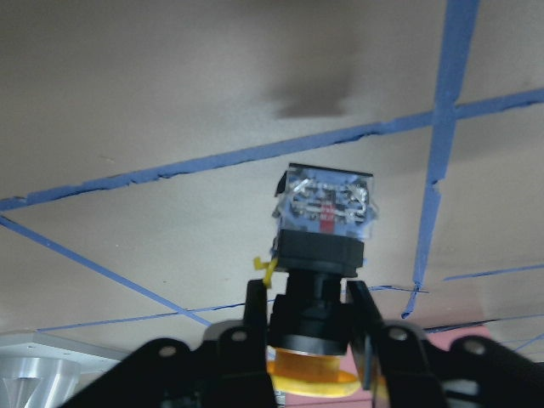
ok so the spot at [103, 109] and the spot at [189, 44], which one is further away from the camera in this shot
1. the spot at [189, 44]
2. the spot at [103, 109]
2. the spot at [103, 109]
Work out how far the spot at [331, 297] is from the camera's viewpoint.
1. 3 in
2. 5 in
2. 5 in
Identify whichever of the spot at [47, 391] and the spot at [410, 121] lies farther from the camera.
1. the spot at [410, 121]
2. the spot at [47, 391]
2. the spot at [47, 391]
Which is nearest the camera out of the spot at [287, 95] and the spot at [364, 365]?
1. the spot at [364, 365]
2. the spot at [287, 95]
1. the spot at [364, 365]
